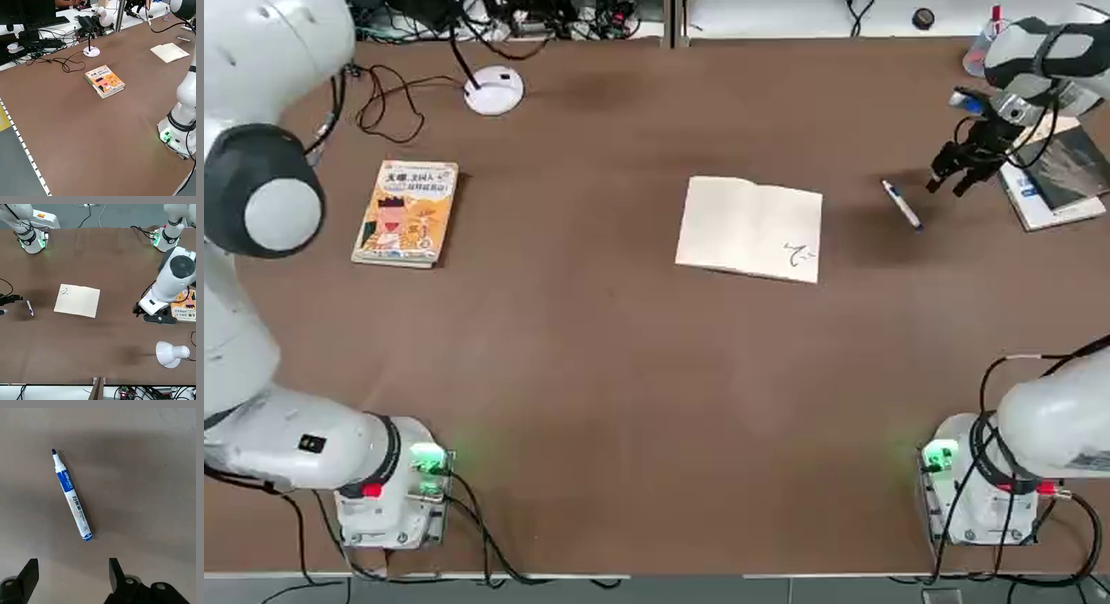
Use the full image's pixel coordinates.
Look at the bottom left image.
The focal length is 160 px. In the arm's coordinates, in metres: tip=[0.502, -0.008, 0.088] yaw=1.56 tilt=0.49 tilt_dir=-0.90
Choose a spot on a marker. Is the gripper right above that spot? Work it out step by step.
Marker: pixel (72, 500)
Where the gripper would land: (100, 522)
Offset right in the image: about -0.034 m
Offset up in the image: about 0.035 m
Image right, in the arm's axes = (cos(yaw), sin(yaw)) = (cos(1.56), sin(1.56)) = (0.011, 1.000)
Image up, in the arm's axes = (-sin(yaw), cos(yaw)) = (-1.000, 0.011)
Move = offset right * image right + offset up * image up = -0.034 * (0.011, 1.000) + 0.035 * (-1.000, 0.011) = (-0.035, -0.034) m
Target = tip + move = (0.502, -0.008) + (-0.035, -0.034) = (0.467, -0.042) m
Length of the move = sqrt((-0.035)^2 + (-0.034)^2) = 0.049 m
Lined up (within 0.02 m)? 0.049 >= 0.02, so no
